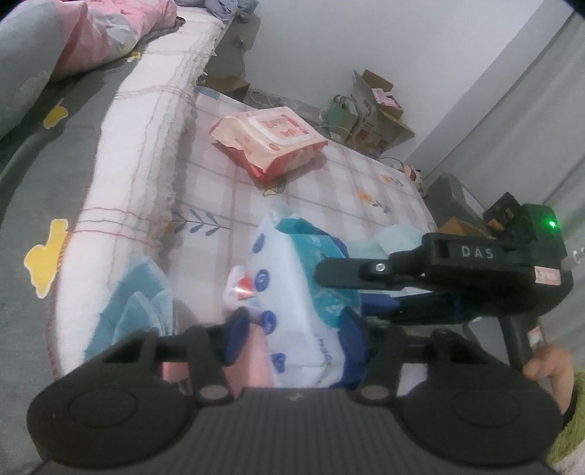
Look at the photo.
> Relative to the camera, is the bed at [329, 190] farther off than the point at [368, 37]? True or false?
False.
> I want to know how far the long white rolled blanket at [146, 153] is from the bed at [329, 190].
Approx. 30.5 cm.
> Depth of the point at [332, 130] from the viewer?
Approx. 169.6 cm.
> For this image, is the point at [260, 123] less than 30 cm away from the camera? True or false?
False.
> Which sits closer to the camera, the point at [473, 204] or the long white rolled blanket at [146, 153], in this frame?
The long white rolled blanket at [146, 153].
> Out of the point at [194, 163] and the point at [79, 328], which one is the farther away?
The point at [194, 163].
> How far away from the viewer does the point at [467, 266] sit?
Approx. 11.9 cm.
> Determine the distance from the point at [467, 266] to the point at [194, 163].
Approx. 33.2 cm.
